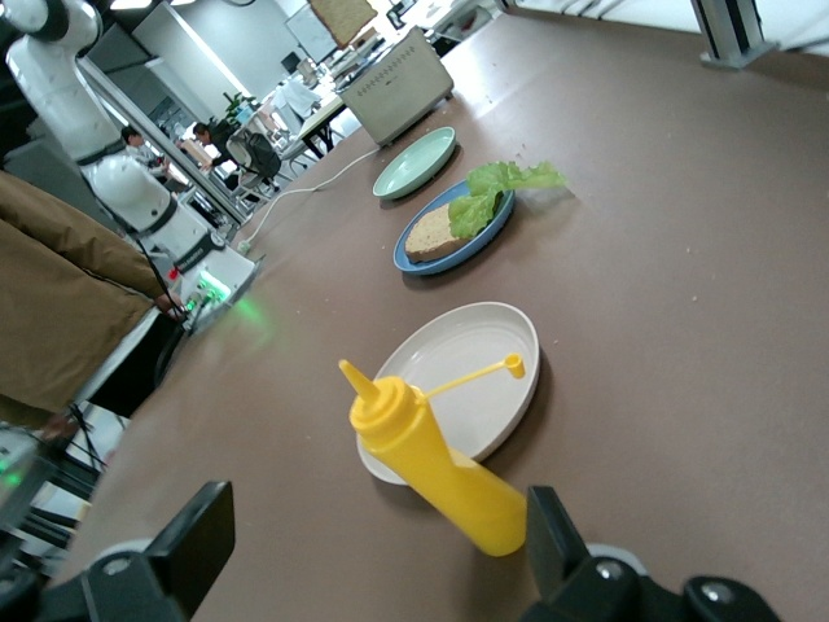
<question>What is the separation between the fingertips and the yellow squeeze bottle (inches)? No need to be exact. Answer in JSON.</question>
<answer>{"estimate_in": 4}</answer>
